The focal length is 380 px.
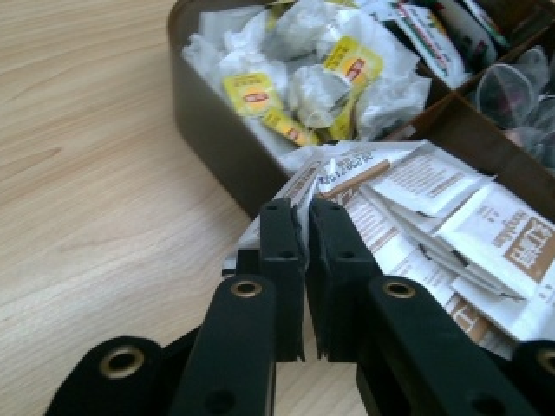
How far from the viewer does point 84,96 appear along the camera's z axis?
227 mm

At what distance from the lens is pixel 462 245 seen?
18.8 centimetres

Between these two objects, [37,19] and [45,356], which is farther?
[37,19]

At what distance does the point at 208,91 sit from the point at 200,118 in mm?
25

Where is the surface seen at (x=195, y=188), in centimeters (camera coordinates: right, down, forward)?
(-4.7, -1.1, 21.4)

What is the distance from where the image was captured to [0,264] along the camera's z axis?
0.570 feet

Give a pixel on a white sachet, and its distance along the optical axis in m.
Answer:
(302, 177), 0.142 m

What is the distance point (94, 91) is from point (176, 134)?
0.196ft

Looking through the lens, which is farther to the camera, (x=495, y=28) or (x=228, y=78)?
(x=495, y=28)

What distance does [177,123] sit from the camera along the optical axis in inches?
8.77

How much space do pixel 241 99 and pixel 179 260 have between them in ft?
0.31

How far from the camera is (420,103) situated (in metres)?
0.21

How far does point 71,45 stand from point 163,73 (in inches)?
2.50

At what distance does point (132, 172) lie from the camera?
8.29 inches

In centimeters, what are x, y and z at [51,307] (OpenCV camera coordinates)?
(-10.5, 4.6, 17.0)

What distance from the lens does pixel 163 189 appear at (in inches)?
8.26

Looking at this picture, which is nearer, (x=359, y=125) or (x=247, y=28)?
(x=359, y=125)

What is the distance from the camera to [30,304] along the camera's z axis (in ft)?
0.55
